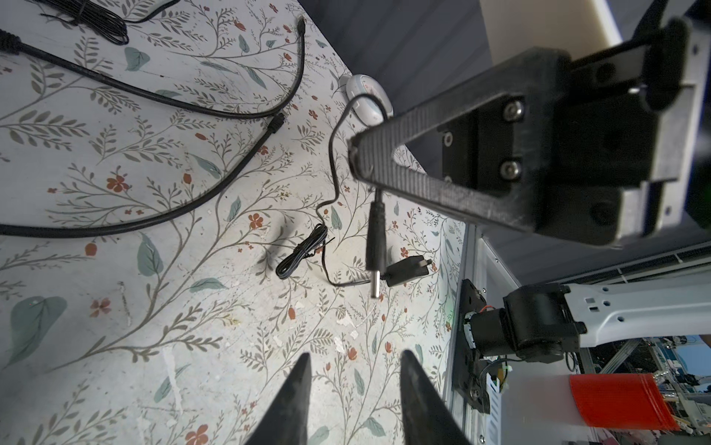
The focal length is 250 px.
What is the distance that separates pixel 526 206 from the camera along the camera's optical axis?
0.103m

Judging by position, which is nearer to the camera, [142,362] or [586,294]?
[142,362]

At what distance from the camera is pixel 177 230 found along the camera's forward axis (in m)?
0.206

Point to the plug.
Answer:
(376, 247)

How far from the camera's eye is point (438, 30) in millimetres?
475

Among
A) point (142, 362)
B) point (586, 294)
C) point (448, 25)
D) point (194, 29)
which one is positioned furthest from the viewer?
point (448, 25)

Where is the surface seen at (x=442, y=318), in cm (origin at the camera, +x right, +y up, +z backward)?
(13.8, -14.2, -39.5)

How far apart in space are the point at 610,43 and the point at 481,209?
3.00 inches

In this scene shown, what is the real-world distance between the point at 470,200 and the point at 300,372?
0.087 m

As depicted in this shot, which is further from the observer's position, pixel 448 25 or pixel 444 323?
pixel 448 25

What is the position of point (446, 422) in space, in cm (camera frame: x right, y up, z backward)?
(2.3, -4.7, -6.3)

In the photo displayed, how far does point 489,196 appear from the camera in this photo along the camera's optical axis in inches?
4.02

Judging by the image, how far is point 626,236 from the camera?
83mm

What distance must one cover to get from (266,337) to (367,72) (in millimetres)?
546

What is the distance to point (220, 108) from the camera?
0.923 feet

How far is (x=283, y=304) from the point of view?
0.240m

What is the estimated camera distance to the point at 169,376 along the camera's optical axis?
0.553 feet

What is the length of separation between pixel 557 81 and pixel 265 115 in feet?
1.000
